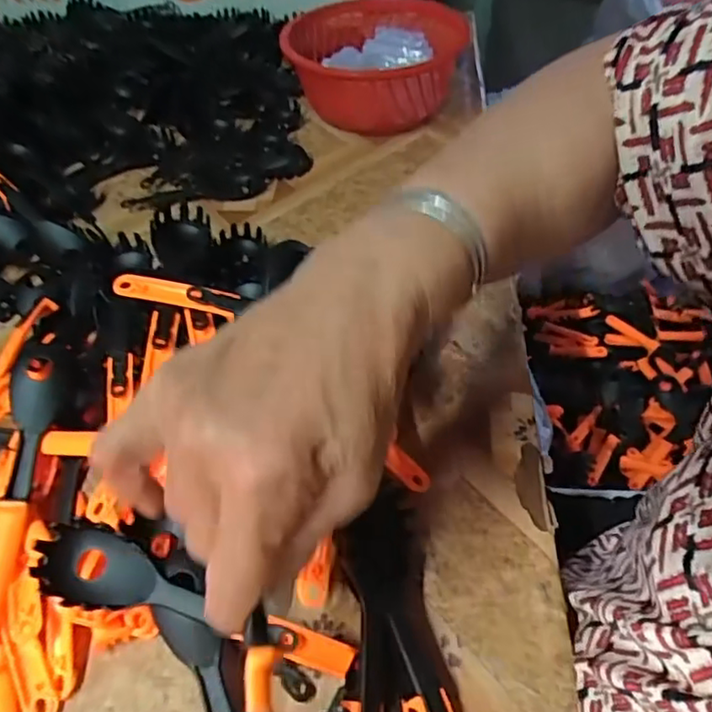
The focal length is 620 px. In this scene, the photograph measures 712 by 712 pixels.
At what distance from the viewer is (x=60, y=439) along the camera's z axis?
0.348 m

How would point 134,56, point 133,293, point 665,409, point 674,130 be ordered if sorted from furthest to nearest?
point 665,409
point 134,56
point 133,293
point 674,130

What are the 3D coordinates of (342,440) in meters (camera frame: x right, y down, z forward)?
(-0.004, 0.027, 0.201)

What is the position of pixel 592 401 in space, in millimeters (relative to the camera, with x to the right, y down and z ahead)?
(324, 62, 846)

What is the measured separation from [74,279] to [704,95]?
385 millimetres

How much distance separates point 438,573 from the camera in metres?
0.330

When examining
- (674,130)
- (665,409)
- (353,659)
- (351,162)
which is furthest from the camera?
(665,409)

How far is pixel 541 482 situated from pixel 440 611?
0.326ft

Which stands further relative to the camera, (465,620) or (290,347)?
(465,620)

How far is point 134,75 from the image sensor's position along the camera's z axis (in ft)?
2.166

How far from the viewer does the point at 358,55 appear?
0.625 m

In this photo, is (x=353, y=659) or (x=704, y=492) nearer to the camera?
(x=704, y=492)

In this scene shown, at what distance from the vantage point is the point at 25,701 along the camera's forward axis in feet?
0.945

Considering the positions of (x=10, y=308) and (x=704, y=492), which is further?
(x=10, y=308)

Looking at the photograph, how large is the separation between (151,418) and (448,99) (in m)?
0.544

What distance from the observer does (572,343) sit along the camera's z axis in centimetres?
90.1

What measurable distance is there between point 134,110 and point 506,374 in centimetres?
51.2

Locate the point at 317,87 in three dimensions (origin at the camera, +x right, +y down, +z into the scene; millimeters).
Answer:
(-36, -254, 587)

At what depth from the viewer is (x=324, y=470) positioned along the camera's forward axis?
0.656 feet

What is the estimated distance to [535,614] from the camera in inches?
12.23

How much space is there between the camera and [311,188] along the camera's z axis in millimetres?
576

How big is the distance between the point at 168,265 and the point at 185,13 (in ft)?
1.927

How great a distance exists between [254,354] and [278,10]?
2.505ft
